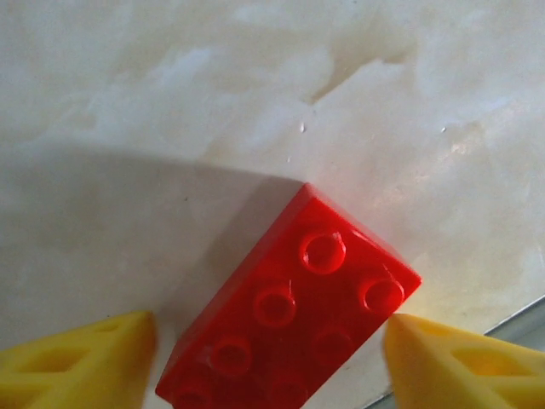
depth of the spot at pixel x=60, y=141: 3.4 in
the spot at pixel x=174, y=90 depth: 3.3 in
Euclidean distance the spot at pixel x=60, y=141 to the spot at pixel x=113, y=47: 1.1 in
the spot at pixel x=310, y=250 z-depth: 2.7 in
